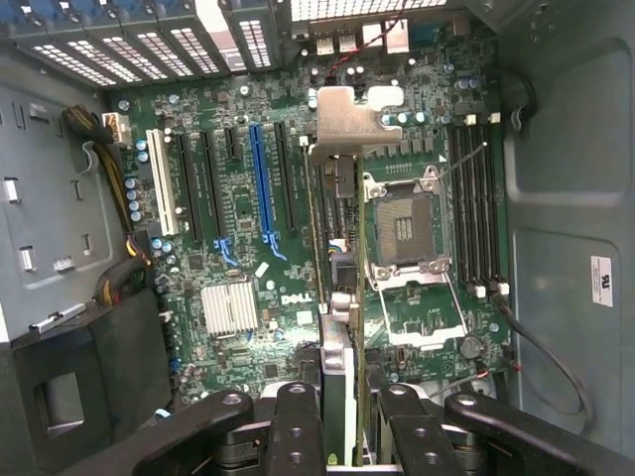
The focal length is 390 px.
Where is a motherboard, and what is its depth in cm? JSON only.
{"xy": [245, 222], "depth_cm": 33.3}
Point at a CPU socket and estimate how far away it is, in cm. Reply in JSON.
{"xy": [407, 215], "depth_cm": 33.5}
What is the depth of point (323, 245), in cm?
33.4
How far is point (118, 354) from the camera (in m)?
0.251
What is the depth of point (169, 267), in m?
0.336
